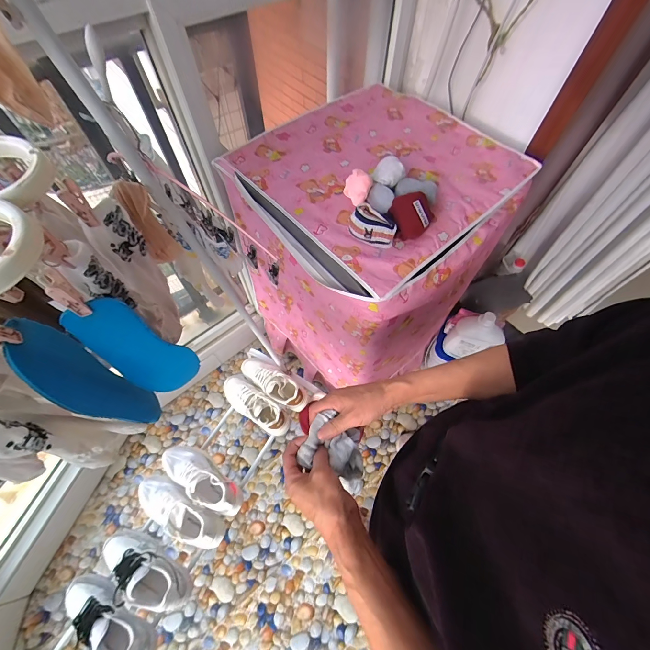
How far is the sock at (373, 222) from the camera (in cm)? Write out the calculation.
Opposite edges: (350, 214), (393, 242)
Actual span ~ 9.7 cm
Span in the image = sqrt((393 - 350)**2 + (242 - 214)**2) = 51 px
Focal length ~ 300 px
Depth = focal length * actual span / span in the image = 300 * 9.7 / 51 = 57.1 cm
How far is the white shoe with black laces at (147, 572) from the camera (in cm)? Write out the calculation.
Opposite edges: (109, 537), (176, 606)
Actual span ~ 26.9 cm
Span in the image = sqrt((176 - 109)**2 + (606 - 537)**2) = 96 px
Depth = focal length * actual span / span in the image = 300 * 26.9 / 96 = 84.1 cm
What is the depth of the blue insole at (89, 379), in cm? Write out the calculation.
Opposite edges: (6, 323), (153, 423)
Actual span ~ 23.3 cm
Span in the image = sqrt((153 - 6)**2 + (423 - 323)**2) = 178 px
Depth = focal length * actual span / span in the image = 300 * 23.3 / 178 = 39.3 cm
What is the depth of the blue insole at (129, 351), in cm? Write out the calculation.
Opposite edges: (67, 309), (180, 388)
Actual span ~ 19.4 cm
Span in the image = sqrt((180 - 67)**2 + (388 - 309)**2) = 138 px
Depth = focal length * actual span / span in the image = 300 * 19.4 / 138 = 42.2 cm
